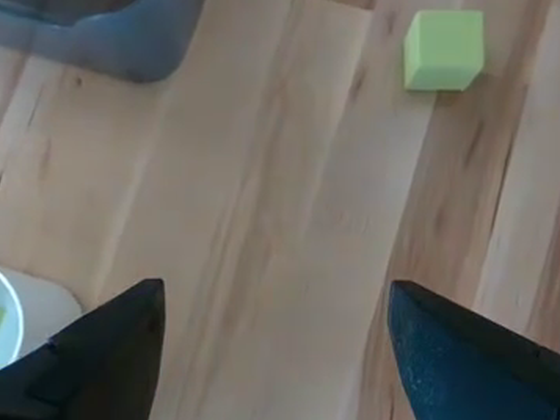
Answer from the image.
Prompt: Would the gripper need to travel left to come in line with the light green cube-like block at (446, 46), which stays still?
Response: No

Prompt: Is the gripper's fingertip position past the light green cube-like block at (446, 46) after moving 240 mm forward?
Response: Yes

